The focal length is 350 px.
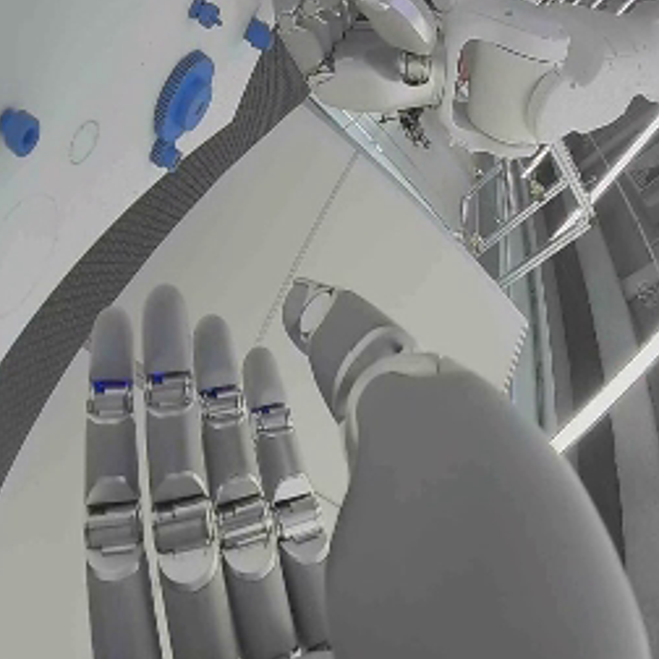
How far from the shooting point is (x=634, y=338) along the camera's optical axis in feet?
7.320

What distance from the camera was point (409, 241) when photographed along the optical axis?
4.560 feet

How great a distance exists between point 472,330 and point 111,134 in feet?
4.824

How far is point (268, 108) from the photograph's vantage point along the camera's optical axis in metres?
0.581

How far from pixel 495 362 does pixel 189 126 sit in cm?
152.3

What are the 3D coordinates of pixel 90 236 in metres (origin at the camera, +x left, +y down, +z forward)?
(0.192, -0.069, 0.256)

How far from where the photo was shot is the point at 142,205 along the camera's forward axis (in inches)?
13.45

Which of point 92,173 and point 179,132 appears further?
point 179,132

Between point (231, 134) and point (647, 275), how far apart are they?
3.505 meters

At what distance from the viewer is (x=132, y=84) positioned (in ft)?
0.649

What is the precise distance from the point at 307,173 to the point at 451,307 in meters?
0.722

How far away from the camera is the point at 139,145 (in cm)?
25.4

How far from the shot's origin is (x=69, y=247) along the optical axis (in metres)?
0.230

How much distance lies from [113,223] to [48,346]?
0.344ft

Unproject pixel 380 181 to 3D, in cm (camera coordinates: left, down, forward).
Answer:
(-18.6, -46.2, 134.9)

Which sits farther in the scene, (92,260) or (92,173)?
(92,260)

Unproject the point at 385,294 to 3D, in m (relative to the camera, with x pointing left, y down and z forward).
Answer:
(-0.224, -0.116, 1.433)

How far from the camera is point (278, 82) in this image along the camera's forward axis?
1.739ft

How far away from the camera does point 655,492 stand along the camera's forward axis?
168.9 centimetres

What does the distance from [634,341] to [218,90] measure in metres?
3.173
